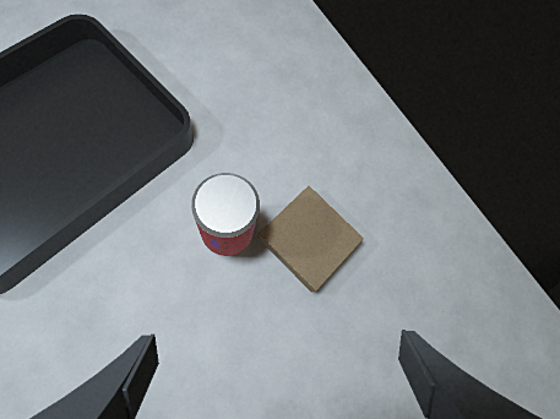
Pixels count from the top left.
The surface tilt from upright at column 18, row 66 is 1 degree.
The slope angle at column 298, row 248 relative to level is 0 degrees.
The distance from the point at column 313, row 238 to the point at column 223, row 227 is 144 millimeters.
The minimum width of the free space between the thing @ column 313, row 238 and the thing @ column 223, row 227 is 6 millimeters.
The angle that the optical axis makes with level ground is 72 degrees.
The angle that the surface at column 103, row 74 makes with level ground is 0 degrees.
